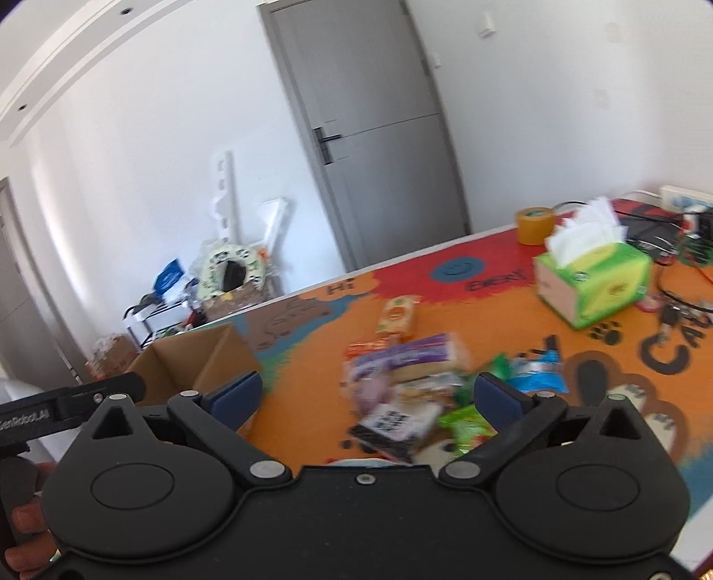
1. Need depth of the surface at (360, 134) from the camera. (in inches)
The camera is 69.6 inches from the surface at (360, 134).
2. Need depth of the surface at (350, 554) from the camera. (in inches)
The camera is 1.5 inches from the surface at (350, 554).
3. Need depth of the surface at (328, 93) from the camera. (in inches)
The camera is 64.9 inches from the surface at (328, 93).
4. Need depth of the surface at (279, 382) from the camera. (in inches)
The camera is 16.2 inches from the surface at (279, 382).
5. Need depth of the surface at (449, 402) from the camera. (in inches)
The camera is 11.0 inches from the surface at (449, 402).
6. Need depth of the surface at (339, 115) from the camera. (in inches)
The camera is 67.3 inches from the surface at (339, 115).
